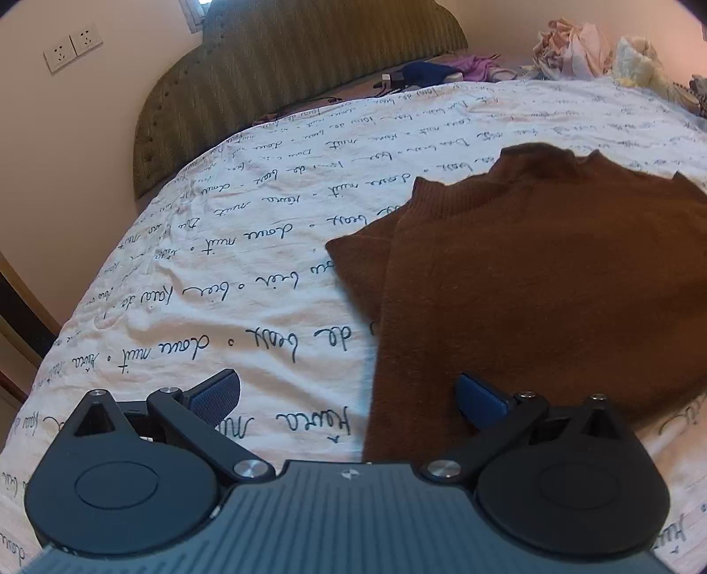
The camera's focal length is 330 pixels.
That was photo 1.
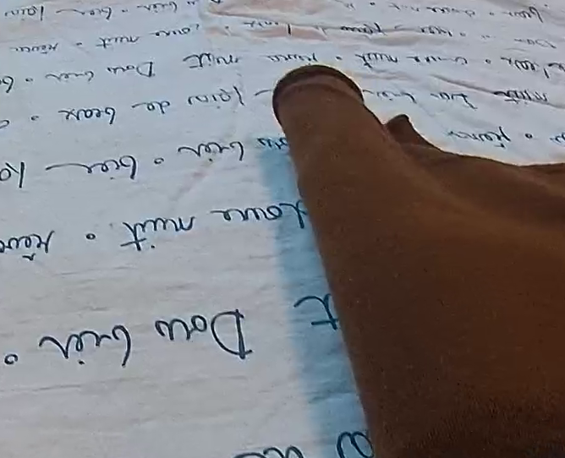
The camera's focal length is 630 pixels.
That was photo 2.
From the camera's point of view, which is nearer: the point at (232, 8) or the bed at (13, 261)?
the bed at (13, 261)
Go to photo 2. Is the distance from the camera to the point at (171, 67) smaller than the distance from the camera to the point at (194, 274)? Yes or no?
no
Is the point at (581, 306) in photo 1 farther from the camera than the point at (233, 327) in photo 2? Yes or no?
no
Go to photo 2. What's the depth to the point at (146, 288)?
around 9.8in
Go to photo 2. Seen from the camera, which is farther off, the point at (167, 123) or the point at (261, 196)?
the point at (167, 123)
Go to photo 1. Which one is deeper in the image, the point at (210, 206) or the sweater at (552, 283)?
the point at (210, 206)
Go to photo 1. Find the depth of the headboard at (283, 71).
around 35.6in
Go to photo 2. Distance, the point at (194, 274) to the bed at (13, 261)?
around 3.2in
